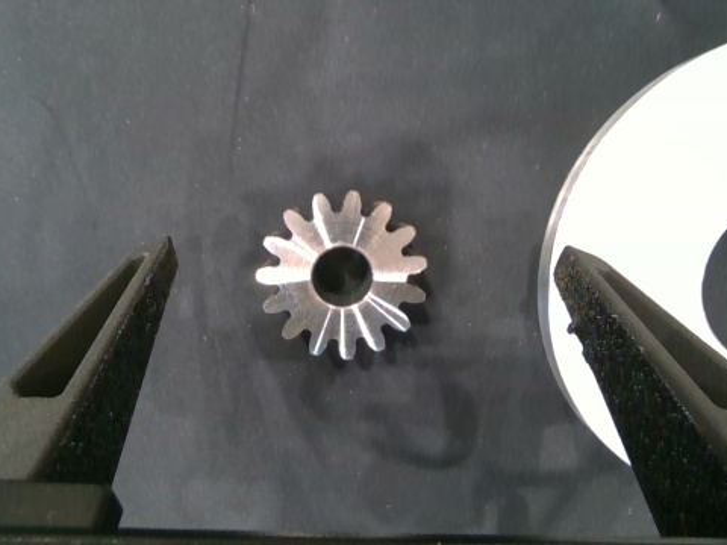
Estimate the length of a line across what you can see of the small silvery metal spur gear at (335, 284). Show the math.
Actual size: about 3.7 cm
Edge pixels: (309, 330), (383, 203)
Apparent size = sqrt((383 - 309)^2 + (330 - 203)^2) = 147 px
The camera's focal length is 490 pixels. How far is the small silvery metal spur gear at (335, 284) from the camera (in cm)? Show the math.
Distance = focal length * actual size / apparent size = 490 * 3.7 / 147 = 12.3 cm
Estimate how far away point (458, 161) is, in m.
0.142
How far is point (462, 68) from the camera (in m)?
0.138
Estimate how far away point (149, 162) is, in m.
0.143
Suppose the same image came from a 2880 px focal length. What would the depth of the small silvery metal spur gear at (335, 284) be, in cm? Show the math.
Distance = focal length * actual size / apparent size = 2880 * 3.7 / 147 = 72.5 cm
